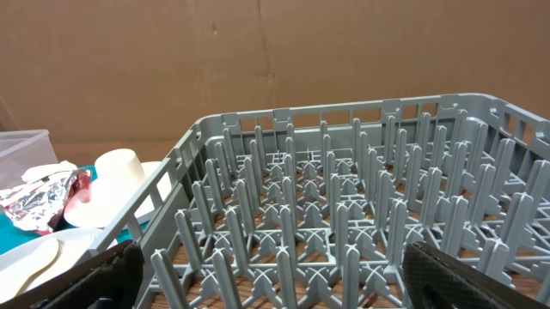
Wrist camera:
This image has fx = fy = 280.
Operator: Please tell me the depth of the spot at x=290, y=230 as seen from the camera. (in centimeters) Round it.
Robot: 27 centimeters
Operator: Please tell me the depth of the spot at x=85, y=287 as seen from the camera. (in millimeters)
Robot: 67 millimeters
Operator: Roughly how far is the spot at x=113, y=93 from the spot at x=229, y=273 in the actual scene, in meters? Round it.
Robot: 0.64 meters
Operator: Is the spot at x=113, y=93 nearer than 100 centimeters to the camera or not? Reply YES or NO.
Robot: YES
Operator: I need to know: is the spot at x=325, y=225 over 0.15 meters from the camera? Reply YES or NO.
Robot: YES
